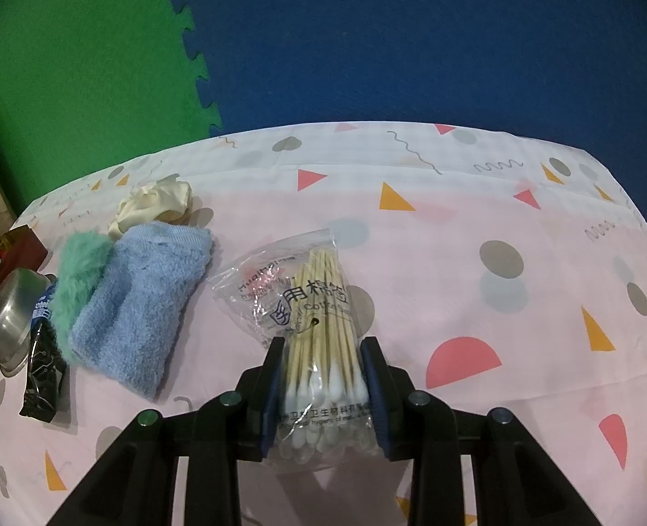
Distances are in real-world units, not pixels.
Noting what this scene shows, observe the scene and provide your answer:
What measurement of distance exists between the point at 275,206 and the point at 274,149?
10.0 centimetres

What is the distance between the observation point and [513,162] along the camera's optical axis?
0.227m

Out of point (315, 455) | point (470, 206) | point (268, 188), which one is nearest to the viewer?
point (315, 455)

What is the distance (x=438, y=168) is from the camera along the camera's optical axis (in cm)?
22.2

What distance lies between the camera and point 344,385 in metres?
0.090

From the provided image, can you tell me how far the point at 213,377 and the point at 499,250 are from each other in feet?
0.602

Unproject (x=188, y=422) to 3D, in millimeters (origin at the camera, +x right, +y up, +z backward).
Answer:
(-40, -47, -66)

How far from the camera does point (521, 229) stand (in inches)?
6.51

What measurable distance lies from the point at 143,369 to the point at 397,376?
0.112 m

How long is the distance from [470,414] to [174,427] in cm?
8.9

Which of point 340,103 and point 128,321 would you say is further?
point 340,103

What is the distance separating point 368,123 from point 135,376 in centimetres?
31.8

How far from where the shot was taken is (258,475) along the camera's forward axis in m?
0.090

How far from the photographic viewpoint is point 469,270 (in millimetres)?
148

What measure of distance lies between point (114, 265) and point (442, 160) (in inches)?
10.71

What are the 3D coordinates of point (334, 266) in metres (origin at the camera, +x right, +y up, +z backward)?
(0.006, -0.002, -0.145)

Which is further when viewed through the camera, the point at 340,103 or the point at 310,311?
the point at 340,103

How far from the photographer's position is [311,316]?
11.5 cm

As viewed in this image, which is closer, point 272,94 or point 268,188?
point 268,188

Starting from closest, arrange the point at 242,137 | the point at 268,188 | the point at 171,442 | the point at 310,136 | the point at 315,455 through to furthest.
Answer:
the point at 171,442 < the point at 315,455 < the point at 268,188 < the point at 310,136 < the point at 242,137

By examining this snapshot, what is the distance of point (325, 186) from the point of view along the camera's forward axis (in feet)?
0.712

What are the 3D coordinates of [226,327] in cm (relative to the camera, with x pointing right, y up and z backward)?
(-5.2, -3.4, -14.2)

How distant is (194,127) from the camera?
1.100 ft
